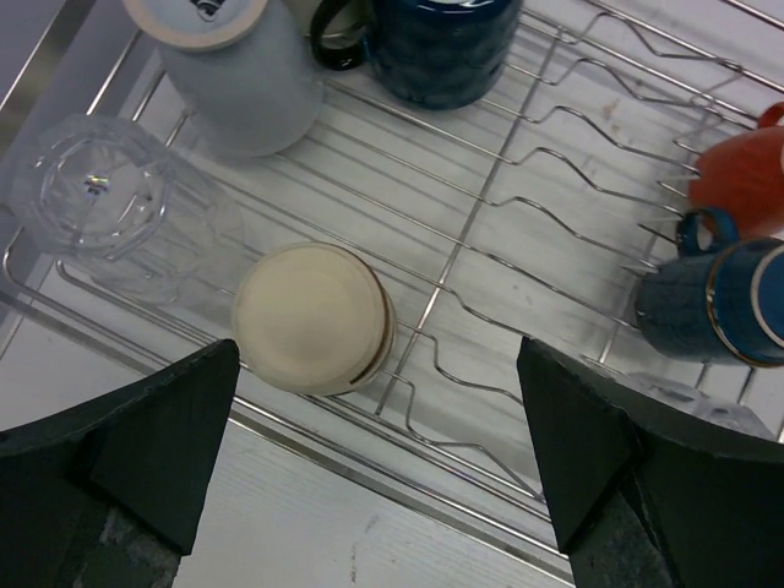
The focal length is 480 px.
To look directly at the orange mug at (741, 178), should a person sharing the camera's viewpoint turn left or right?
right
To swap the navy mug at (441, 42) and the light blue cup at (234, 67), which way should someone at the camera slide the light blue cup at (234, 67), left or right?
right
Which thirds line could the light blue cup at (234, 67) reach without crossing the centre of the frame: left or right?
left
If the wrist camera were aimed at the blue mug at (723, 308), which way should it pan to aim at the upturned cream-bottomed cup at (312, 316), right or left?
left
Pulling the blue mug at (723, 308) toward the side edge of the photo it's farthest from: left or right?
left
